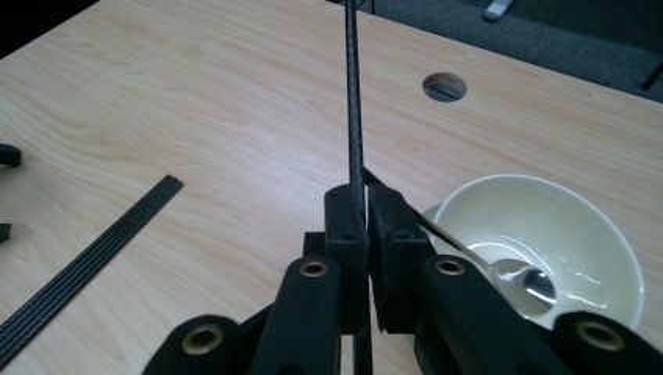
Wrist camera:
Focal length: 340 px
[request] How far from the spot at pixel x=619, y=302 is the spot at pixel x=78, y=122 in mm?
[reply] 530
[request] Say which is nearer to the lens: the spot at pixel x=619, y=302 or the spot at pixel x=515, y=161.
[reply] spot at pixel x=619, y=302
[request] How far is the spot at pixel x=77, y=116 to the spot at pixel x=626, y=267 in mm?
[reply] 540
[request] Could you tell me how far apart the spot at pixel x=515, y=161 and the spot at pixel x=336, y=296 really are in mm?
[reply] 324
[request] How far back is the spot at pixel x=78, y=122 relative to the spot at pixel x=454, y=161, as seen by the camera in mm?
[reply] 64
[request] Quick one: the spot at pixel x=626, y=267 nearer the lens than the spot at pixel x=336, y=296?
[reply] no
[request] Tell me how far into the scene the spot at pixel x=77, y=116 sits, measured from the camera. Use mm.
[reply] 404
